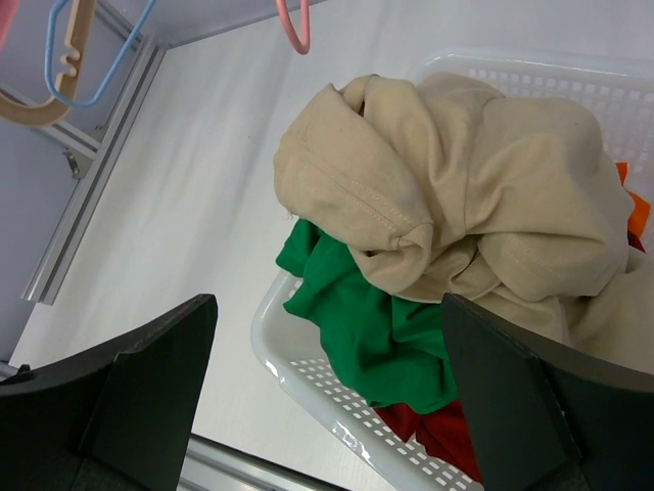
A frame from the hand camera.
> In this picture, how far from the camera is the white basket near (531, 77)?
347 millimetres
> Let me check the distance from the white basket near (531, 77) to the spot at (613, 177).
169 millimetres
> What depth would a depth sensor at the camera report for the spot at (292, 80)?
645 millimetres
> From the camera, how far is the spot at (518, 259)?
197 millimetres
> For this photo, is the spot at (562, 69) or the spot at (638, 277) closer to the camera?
The spot at (638, 277)
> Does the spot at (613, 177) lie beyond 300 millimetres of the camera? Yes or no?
No
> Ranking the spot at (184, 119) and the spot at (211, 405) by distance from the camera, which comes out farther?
The spot at (184, 119)
